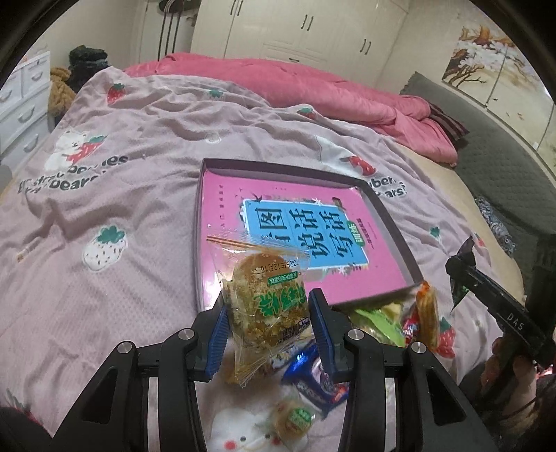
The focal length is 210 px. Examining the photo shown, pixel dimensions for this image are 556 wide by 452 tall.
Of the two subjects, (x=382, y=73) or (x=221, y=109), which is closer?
(x=221, y=109)

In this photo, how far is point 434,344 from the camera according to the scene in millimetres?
194

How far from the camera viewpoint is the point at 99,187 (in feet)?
0.694

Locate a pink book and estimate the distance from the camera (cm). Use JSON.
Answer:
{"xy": [299, 229], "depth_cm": 28.9}

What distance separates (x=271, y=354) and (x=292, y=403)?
10.4 cm

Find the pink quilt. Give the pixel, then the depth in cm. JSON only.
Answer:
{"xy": [313, 87], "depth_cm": 64.2}

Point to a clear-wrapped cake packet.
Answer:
[266, 296]

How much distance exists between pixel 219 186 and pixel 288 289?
0.746ft

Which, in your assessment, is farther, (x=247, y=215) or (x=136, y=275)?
(x=247, y=215)

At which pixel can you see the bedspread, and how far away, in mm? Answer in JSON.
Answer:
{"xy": [104, 174], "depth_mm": 226}

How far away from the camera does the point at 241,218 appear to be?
0.897ft

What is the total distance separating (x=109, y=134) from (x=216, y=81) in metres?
0.337

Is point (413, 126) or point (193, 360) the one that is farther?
point (413, 126)

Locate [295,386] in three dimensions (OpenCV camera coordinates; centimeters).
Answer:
(2.1, 13.9, 16.6)

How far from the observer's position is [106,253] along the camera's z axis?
18.8 centimetres

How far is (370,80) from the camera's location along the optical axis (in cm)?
211.8

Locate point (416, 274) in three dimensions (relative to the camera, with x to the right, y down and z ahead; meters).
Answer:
(0.217, 0.056, 0.269)

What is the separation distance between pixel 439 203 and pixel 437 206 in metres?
0.025

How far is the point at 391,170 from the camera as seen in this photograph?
19.90 inches

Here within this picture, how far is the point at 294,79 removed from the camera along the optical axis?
638 mm

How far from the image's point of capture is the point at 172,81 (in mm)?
411
